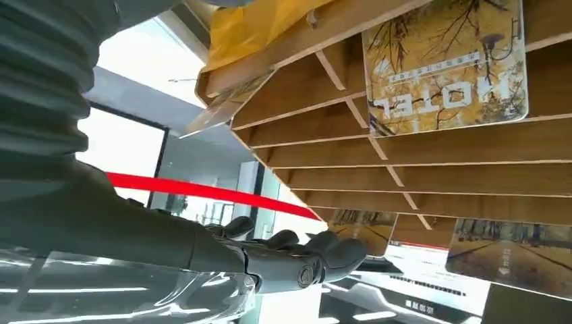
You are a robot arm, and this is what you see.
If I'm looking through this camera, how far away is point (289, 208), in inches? It's 52.7 in away.
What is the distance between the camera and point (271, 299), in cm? I'd say 339.1 cm.
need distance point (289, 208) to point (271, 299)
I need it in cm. approx 247.5 cm
